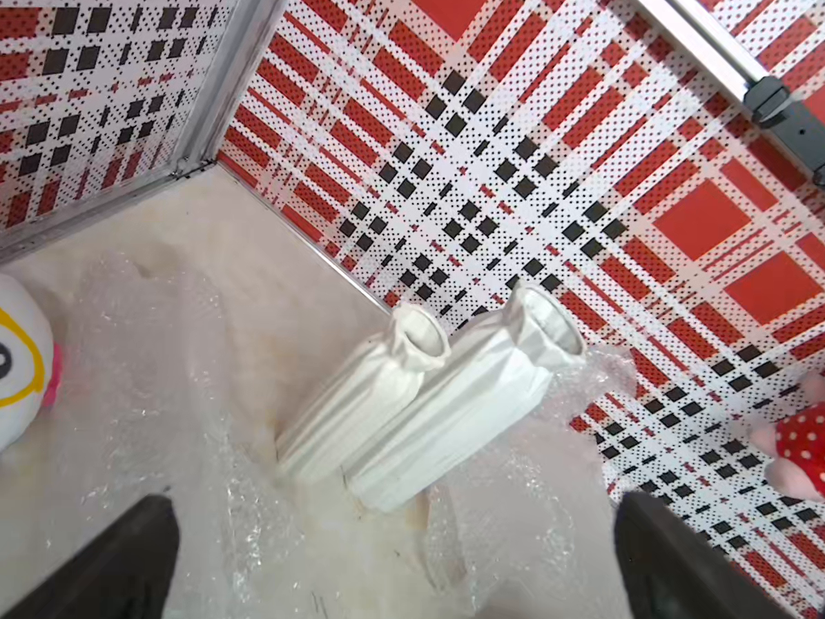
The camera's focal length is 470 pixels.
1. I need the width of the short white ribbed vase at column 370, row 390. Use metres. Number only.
0.051
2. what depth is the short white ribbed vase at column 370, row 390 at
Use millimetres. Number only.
334
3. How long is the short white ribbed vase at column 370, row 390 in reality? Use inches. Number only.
7.2
